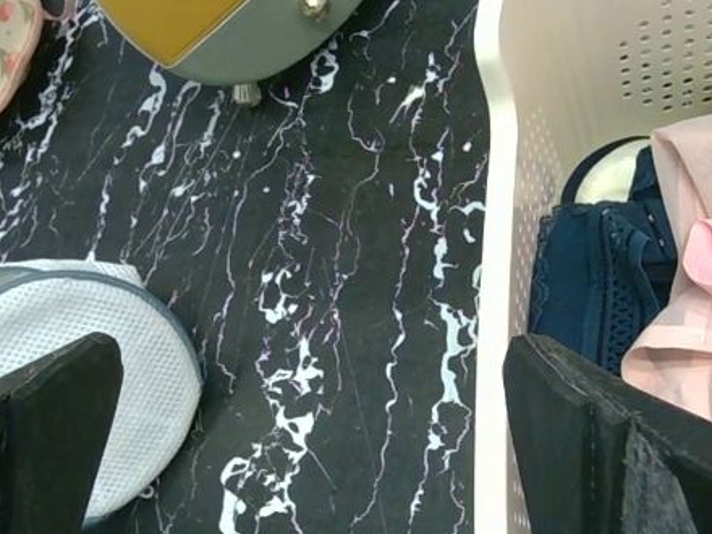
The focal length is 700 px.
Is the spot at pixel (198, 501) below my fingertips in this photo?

yes

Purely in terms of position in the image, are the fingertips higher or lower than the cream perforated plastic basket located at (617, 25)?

lower

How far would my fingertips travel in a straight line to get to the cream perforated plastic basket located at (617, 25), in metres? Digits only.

0.269

